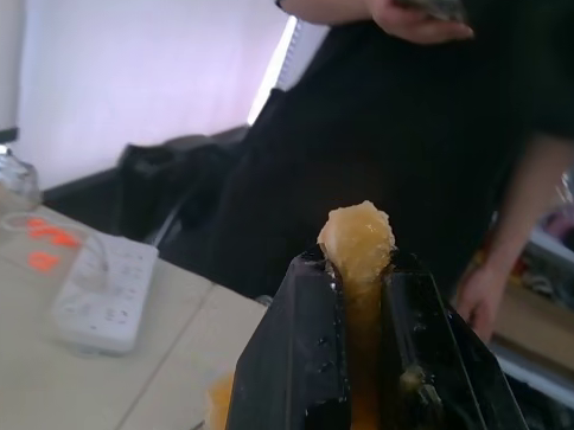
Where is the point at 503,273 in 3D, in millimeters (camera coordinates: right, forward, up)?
(335, 709, -90)

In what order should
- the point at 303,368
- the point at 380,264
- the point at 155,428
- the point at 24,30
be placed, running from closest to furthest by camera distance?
the point at 303,368, the point at 380,264, the point at 155,428, the point at 24,30

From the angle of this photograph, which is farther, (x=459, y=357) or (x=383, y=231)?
(x=383, y=231)

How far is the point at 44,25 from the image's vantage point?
0.92 m

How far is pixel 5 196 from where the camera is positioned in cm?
59.8

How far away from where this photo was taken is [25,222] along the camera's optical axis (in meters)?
0.60

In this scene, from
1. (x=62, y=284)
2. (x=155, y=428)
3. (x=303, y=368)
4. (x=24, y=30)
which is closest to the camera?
(x=303, y=368)

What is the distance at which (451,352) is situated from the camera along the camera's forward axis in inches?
2.55

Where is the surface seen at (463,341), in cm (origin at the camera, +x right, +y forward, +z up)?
(2.7, 7.0, -1.9)

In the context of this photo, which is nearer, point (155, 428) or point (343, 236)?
point (343, 236)

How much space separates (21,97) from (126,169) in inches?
11.10

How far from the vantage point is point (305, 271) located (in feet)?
0.26

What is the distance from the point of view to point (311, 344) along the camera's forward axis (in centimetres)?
6.5

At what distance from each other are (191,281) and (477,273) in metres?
0.43

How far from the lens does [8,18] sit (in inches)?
33.30

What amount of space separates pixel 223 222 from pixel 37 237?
311 mm

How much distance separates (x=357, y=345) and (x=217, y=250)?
760mm

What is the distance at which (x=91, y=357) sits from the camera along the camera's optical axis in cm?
47.0

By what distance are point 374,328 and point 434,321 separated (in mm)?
14

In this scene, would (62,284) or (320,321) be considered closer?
(320,321)

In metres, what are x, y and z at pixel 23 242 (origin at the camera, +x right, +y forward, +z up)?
(-0.319, 0.573, -0.033)

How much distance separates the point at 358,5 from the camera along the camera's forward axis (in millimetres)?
552
